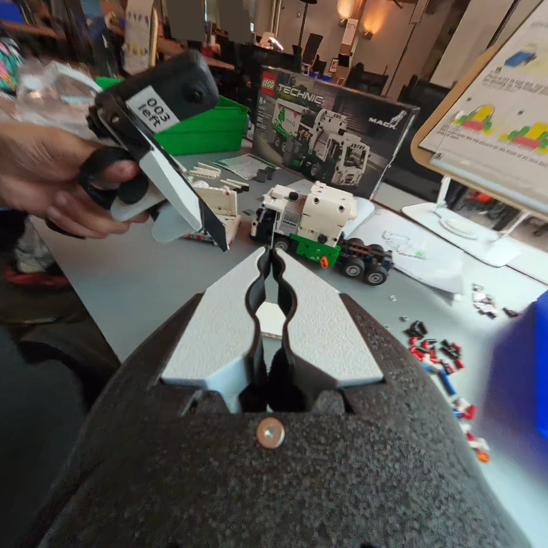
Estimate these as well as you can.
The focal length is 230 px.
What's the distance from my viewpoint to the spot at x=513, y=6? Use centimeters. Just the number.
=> 210.3
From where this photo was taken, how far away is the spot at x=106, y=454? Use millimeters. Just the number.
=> 50
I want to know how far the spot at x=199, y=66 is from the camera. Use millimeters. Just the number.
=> 204
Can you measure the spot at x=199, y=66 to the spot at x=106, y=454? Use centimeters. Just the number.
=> 27.2
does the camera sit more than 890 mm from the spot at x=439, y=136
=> nope
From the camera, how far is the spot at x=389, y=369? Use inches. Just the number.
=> 2.6
